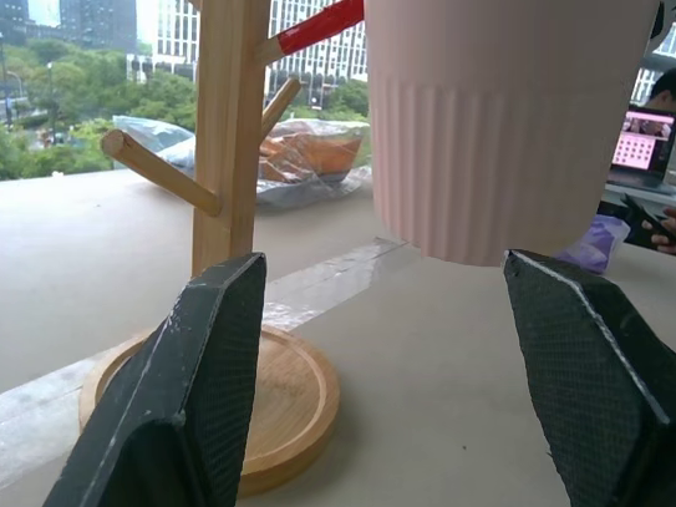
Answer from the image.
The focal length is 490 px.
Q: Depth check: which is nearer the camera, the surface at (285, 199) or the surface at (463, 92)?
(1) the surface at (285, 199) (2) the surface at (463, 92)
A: 2
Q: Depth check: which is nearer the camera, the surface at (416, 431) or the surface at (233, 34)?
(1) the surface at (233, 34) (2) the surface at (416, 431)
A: 1
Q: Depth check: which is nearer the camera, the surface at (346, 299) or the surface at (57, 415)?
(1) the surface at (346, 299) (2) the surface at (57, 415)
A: 2
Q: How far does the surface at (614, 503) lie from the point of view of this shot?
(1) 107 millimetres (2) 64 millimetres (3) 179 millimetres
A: 2
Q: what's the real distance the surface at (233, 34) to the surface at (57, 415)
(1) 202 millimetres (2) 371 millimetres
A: 1
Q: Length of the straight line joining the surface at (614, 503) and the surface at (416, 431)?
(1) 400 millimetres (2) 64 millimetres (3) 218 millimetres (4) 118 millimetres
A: 3
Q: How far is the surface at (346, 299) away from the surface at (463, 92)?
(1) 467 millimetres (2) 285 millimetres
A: 2
